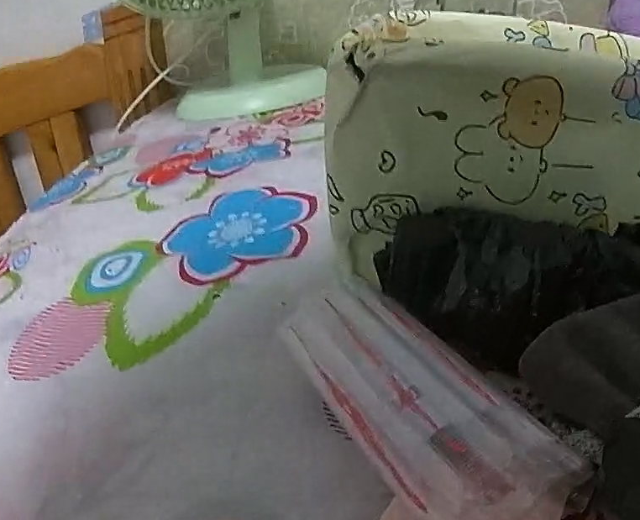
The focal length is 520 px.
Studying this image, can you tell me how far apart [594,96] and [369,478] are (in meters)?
0.13

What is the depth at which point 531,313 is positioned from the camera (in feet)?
0.47

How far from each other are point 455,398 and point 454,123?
3.30 inches

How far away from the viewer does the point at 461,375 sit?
12.7 centimetres

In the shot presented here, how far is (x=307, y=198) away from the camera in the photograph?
29.3 centimetres

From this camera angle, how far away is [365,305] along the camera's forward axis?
15.7 centimetres

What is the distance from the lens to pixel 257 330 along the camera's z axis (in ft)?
0.64

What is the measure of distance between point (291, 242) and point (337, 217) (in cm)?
7.1

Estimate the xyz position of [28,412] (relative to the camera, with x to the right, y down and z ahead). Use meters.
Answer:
(-0.120, 0.049, 0.178)

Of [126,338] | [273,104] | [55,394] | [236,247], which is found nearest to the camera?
[55,394]

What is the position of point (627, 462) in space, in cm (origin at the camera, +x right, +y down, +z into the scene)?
(5.7, 3.7, 7.9)

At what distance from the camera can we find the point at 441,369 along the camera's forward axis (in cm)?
12.9

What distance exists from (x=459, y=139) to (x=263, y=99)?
14.75 inches

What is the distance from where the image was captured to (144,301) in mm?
227

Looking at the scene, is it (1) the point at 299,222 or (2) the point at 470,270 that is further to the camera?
(1) the point at 299,222

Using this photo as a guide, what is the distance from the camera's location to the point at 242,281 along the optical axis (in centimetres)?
22.7

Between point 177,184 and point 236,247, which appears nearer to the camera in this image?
point 236,247

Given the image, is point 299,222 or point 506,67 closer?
point 506,67

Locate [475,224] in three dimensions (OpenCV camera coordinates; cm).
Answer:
(4.7, -1.2, 15.5)

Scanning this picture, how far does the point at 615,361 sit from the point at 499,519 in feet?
0.16

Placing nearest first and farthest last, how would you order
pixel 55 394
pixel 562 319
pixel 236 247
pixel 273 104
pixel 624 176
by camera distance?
pixel 562 319, pixel 624 176, pixel 55 394, pixel 236 247, pixel 273 104

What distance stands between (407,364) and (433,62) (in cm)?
8.7

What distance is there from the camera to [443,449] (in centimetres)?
11.0
